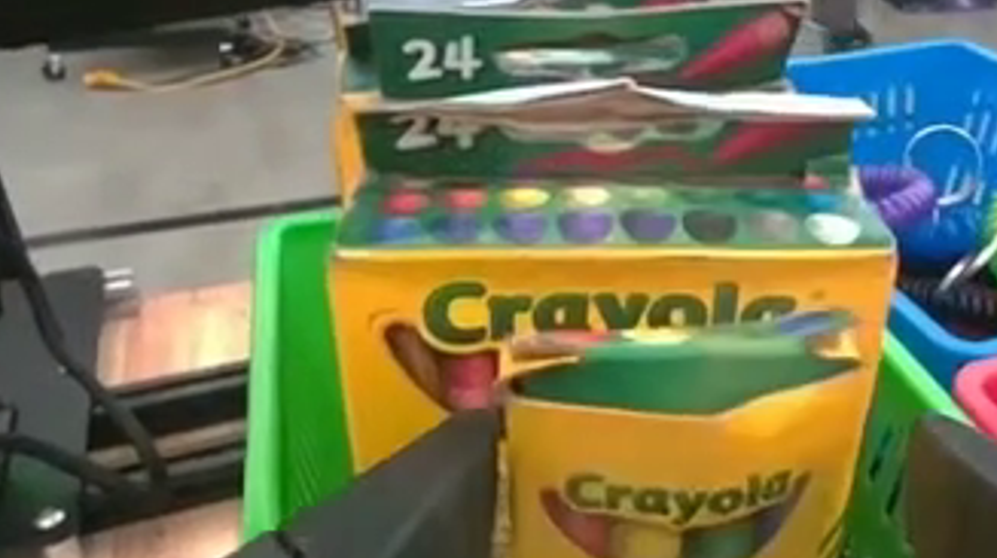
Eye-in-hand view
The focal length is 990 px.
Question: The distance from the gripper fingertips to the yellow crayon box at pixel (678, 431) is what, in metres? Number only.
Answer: 0.010

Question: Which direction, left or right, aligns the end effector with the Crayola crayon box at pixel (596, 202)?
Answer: left

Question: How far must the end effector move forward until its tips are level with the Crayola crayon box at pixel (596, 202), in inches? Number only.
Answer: 1.2

